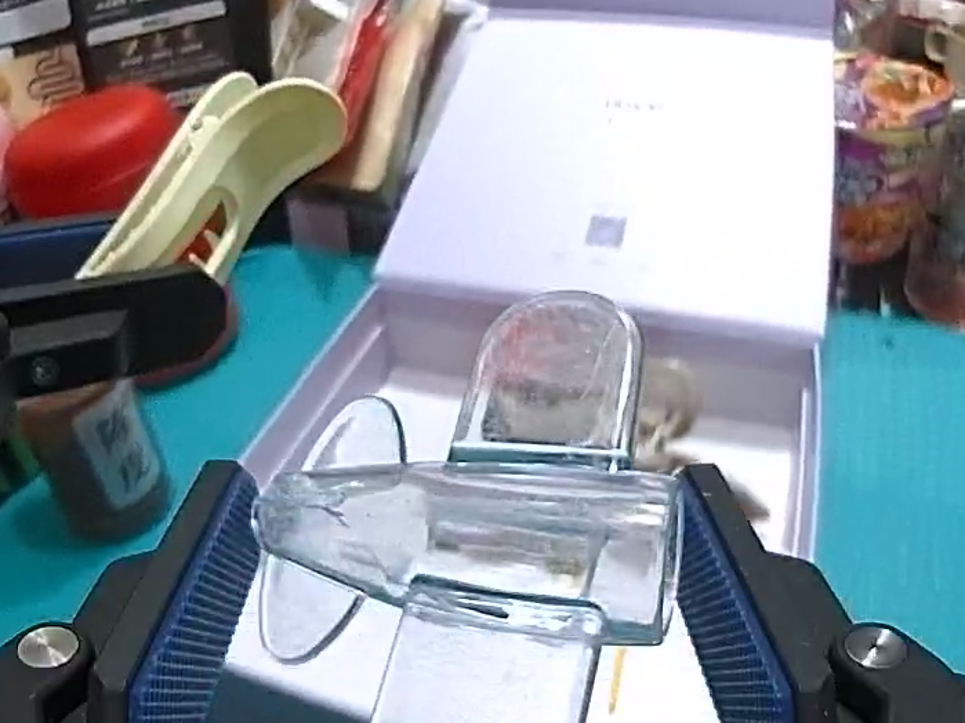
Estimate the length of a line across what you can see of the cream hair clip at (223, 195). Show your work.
Real size ≈ 2.5 cm
Endpoints: (162, 153), (259, 220)
Size in pixels = √((259 − 162)² + (220 − 153)²) = 118 px
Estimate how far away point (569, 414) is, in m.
0.110
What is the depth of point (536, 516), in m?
0.096
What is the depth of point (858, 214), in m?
0.495
